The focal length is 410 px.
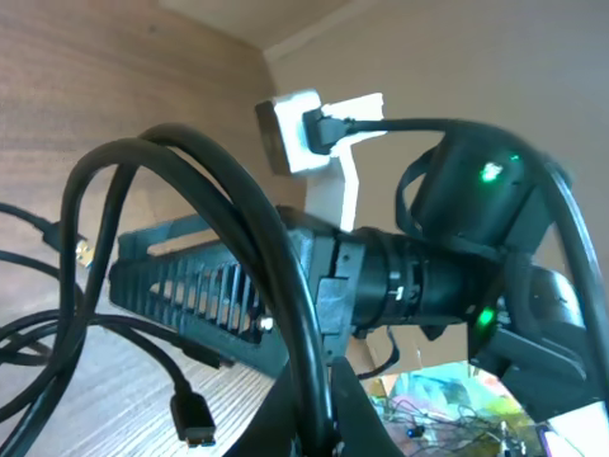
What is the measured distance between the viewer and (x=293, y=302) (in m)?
0.07

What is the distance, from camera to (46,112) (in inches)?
16.92

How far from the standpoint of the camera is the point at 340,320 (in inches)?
7.48

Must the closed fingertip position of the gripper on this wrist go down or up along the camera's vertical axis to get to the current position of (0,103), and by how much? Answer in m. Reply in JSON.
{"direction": "up", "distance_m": 0.151}

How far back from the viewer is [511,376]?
8.42 inches

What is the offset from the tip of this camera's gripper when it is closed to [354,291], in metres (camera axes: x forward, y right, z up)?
(0.095, 0.020, 0.005)

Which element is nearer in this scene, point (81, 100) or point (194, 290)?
point (194, 290)

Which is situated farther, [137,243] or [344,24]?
[344,24]

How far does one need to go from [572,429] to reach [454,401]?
2364 millimetres

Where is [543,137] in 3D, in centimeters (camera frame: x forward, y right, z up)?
(73.5, 44.0, 16.7)

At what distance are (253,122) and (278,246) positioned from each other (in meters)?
0.75

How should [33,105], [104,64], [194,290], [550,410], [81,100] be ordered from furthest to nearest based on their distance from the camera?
[104,64] → [81,100] → [33,105] → [550,410] → [194,290]

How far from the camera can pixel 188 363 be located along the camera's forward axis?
488 millimetres

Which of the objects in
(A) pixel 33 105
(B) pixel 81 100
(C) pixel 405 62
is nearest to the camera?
(A) pixel 33 105

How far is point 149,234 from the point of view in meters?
0.23

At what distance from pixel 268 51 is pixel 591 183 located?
70.6 centimetres

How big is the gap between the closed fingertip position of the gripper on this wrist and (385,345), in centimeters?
88.1

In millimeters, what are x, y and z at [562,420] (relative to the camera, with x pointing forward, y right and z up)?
(228, 149, -111)

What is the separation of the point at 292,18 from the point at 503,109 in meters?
0.45

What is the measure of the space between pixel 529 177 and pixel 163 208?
1.448 ft

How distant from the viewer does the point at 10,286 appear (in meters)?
0.35

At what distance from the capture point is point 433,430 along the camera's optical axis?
237.2cm

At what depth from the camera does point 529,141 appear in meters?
0.74

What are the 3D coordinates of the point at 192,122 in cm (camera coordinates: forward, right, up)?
(63.2, -17.0, 16.1)

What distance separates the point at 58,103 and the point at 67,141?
0.142 feet

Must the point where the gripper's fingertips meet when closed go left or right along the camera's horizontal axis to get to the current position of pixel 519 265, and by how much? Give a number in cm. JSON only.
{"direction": "right", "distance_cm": 11.2}

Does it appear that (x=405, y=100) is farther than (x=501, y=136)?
Yes
